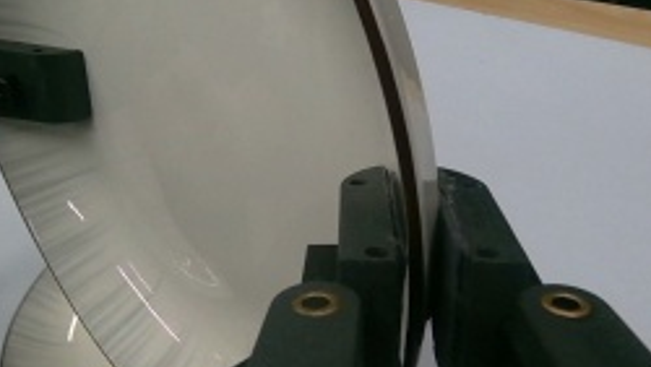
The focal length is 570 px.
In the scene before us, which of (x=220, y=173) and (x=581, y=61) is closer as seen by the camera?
(x=220, y=173)

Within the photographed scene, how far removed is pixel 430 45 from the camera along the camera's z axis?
0.494 metres

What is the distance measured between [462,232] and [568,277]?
0.216 meters

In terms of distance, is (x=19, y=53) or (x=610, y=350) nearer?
(x=610, y=350)

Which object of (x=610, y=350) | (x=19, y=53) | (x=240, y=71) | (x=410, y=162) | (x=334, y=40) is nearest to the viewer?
(x=610, y=350)

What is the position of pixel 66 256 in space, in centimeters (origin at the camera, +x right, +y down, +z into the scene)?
(-8.6, 2.5, 19.4)

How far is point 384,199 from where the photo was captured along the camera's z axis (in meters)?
0.094

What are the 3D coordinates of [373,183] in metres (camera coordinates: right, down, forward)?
(0.009, 0.000, 0.101)

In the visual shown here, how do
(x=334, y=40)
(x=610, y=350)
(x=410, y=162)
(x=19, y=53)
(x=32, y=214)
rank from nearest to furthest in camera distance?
(x=610, y=350)
(x=410, y=162)
(x=334, y=40)
(x=19, y=53)
(x=32, y=214)

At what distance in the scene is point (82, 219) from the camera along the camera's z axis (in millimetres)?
195

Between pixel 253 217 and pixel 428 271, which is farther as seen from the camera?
pixel 253 217

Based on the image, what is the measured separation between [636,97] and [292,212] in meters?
0.315

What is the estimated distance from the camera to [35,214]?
0.643 ft

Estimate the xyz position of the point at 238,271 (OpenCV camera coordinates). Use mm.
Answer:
(-26, 26, 170)

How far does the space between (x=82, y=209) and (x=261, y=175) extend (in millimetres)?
76

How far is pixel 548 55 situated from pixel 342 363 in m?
0.430

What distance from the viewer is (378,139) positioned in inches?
4.52

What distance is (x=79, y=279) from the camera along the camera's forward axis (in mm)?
192

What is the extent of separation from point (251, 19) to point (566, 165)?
25.4 centimetres

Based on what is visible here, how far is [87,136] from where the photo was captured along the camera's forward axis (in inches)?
7.72

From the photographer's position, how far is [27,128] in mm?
197

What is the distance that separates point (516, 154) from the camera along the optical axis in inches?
13.84

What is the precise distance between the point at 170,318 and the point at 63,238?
0.156ft
